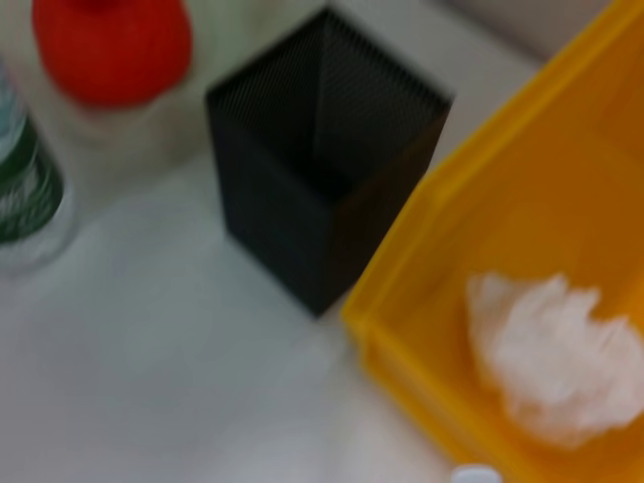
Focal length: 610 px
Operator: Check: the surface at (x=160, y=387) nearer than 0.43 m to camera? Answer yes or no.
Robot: yes
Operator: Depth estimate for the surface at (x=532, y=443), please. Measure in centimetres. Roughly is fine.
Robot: about 29 cm
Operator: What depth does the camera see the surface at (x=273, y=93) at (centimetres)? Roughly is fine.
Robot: about 27 cm
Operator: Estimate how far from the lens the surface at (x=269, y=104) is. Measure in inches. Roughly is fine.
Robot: about 11 in
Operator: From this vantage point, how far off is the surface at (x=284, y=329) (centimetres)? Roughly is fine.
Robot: about 31 cm
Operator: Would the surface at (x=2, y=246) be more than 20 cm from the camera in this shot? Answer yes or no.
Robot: yes
